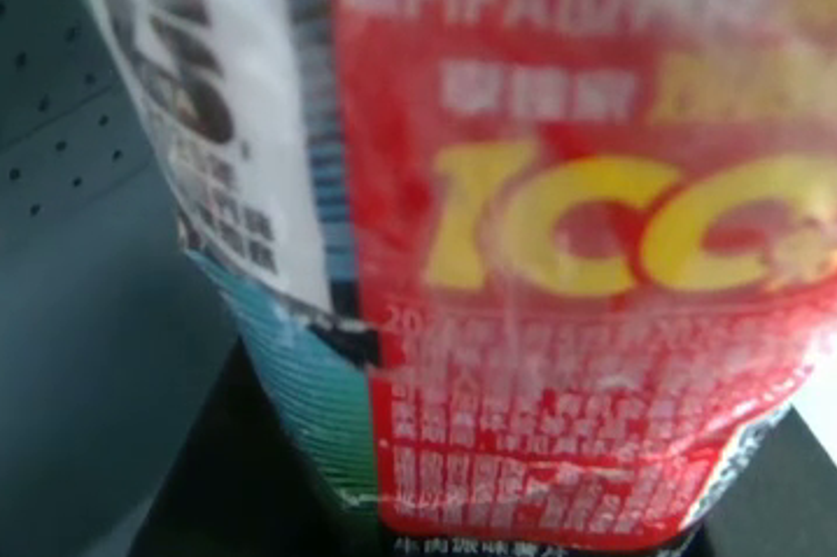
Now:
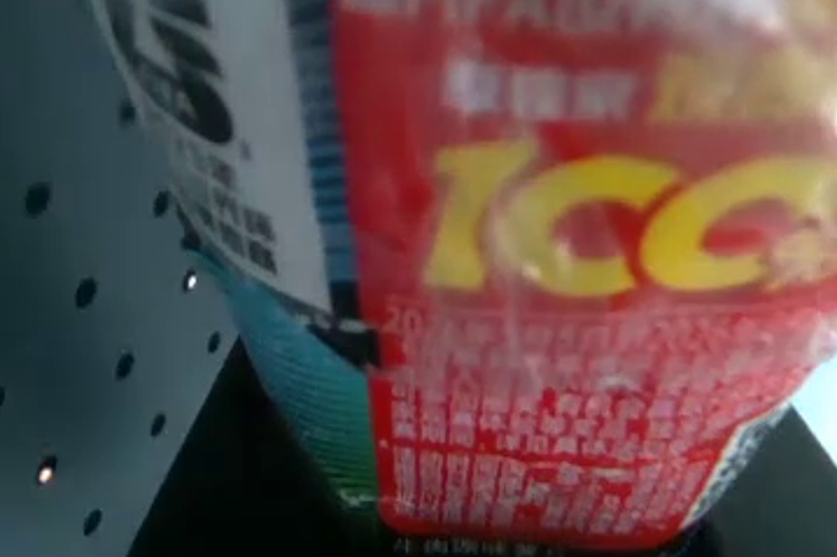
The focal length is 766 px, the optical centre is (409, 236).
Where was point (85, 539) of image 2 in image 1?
[65, 39]
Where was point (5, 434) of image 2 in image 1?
out of view
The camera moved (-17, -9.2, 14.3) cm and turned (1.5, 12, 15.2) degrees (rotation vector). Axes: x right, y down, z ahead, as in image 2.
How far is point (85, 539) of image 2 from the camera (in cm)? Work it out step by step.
Match in image 1: (65, 39)
Lens distortion: small
With the camera's turn undone = (65, 39) rotated by (-1.5, -12, -15.2) degrees = (-192, 167)
Shift in y = 167 - 539 = -372 px
Pixels from centre = 167 - 236 = -69 px
Depth = (focal length * move down - pixels from centre * move ahead) / shift = (766 * (-9.2) - (-69) * 14.3) / (-372) = (-7047.2 - (-986.7)) / (-372) = -6060.5 / (-372) = 16.3 cm
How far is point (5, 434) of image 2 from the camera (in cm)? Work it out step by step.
Match in image 1: out of view, so can't triangulate
Depth: about 13.1 cm
